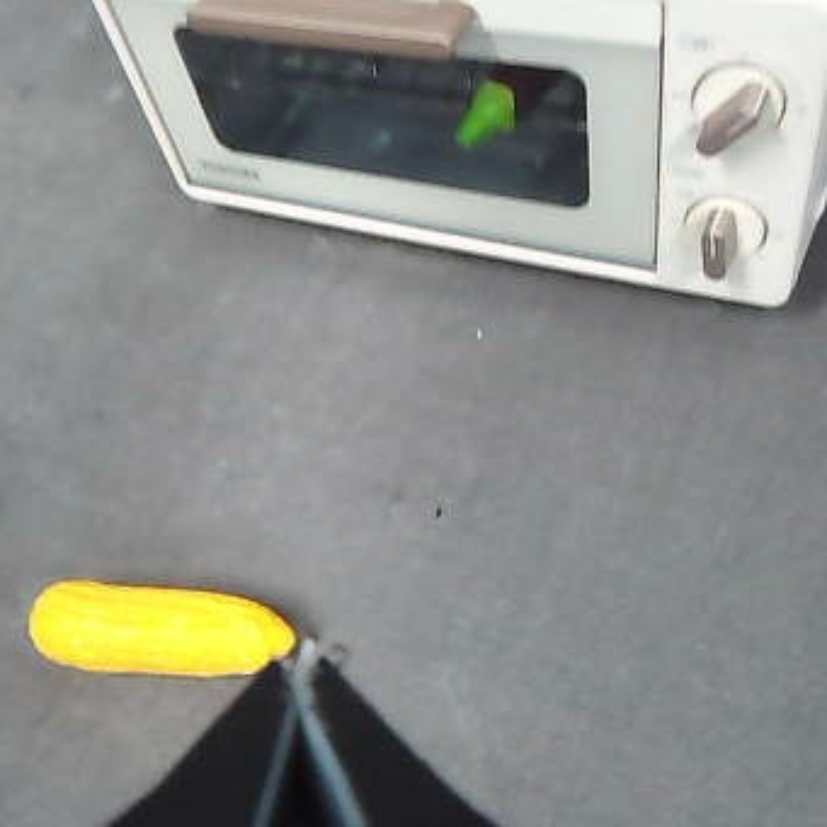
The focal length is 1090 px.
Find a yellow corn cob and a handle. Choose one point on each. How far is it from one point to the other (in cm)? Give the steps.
Yellow corn cob: pixel (86, 624), depth ≈ 52.7 cm
Handle: pixel (389, 27), depth ≈ 46.9 cm
Gap across the image ≈ 29.9 cm
Depth gap = 52.7 - 46.9 = 5.8 cm
Distance = √(gap across the image² + depth gap²) = √(29.9² + 5.8²) = 30.5 cm
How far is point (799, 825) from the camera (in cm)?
44.7
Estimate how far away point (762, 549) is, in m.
0.51
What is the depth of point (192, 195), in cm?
68.3
